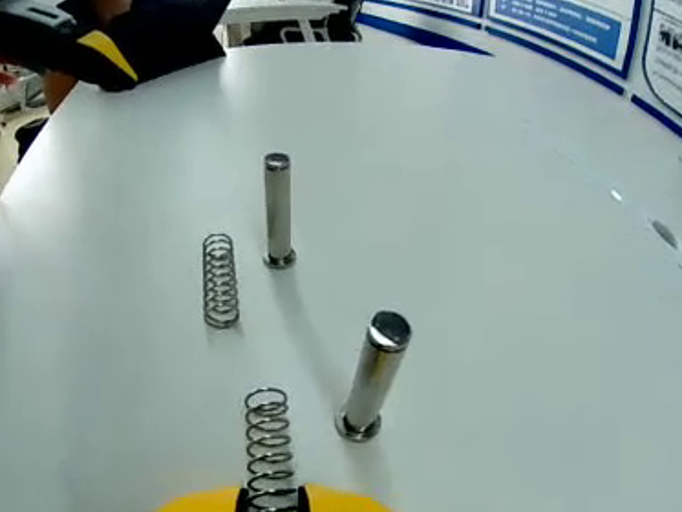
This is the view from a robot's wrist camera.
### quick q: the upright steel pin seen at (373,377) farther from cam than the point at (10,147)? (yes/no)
no

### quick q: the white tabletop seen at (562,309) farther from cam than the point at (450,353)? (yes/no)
yes

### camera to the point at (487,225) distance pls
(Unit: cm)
24.4 cm.

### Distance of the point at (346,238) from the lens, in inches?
Looks like 8.5 in.

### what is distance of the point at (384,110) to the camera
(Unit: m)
0.391 m or so.

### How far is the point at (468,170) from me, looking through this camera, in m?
That's 0.303 m.

